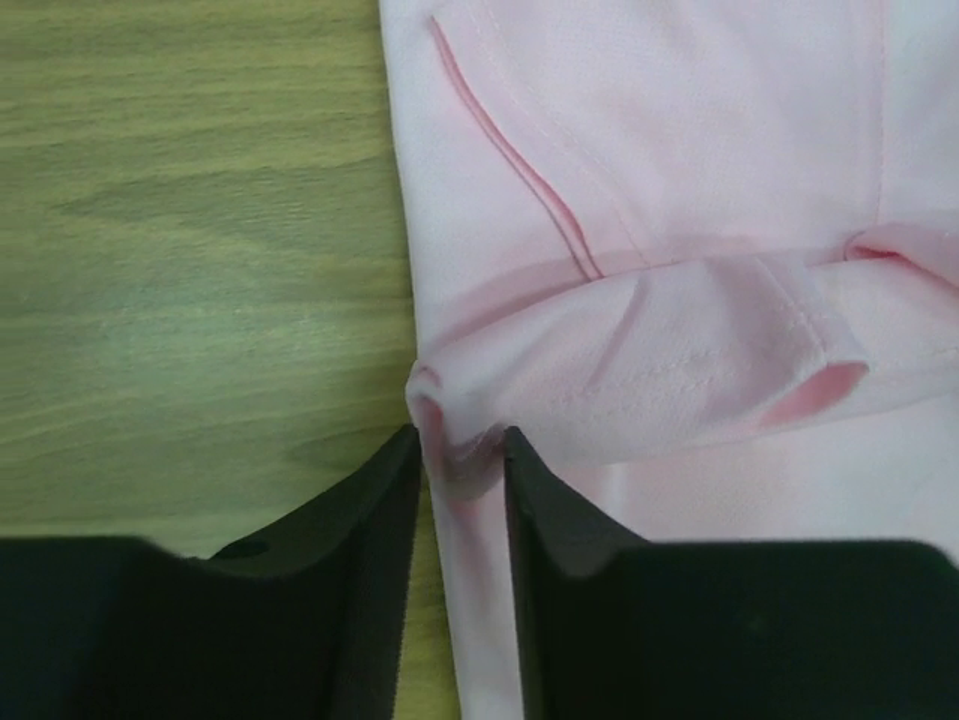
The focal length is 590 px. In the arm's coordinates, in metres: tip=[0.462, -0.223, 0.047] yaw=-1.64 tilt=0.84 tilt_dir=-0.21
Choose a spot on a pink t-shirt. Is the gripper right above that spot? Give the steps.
Pink t-shirt: at (684, 209)
Spot straight below the gripper: (458, 441)
Error right in the image: about 0.065 m
Error up in the image: about 0.063 m
Image right, in the arm's axes = (cos(yaw), sin(yaw)) = (cos(-1.64), sin(-1.64)) = (-0.069, -0.998)
Image up, in the arm's axes = (-sin(yaw), cos(yaw)) = (0.998, -0.069)
Move = error right * image right + error up * image up = 0.065 * (-0.069, -0.998) + 0.063 * (0.998, -0.069) = (0.058, -0.069) m
Target = tip + move = (0.462, -0.223) + (0.058, -0.069) = (0.520, -0.292) m
Distance to move = sqrt(0.058^2 + (-0.069)^2) = 0.090 m
Lined up (within 0.02 m)? 0.090 >= 0.02, so no
